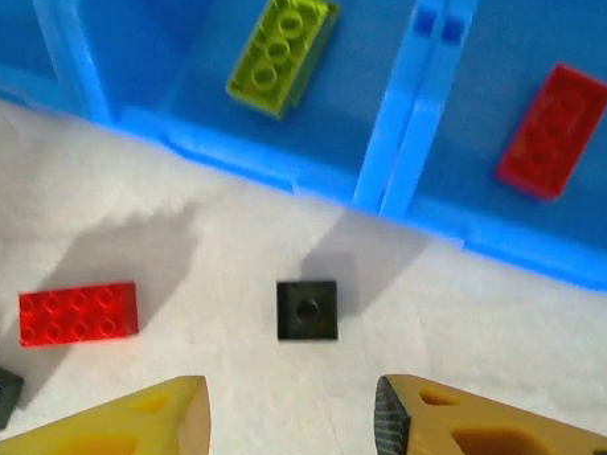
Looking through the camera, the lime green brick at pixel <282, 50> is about 27.9 cm away.
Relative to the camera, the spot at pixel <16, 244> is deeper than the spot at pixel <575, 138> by 4.8 cm.
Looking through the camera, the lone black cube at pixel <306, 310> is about 27.5 cm away.
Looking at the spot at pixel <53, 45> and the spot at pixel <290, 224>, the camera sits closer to the spot at pixel <53, 45>.
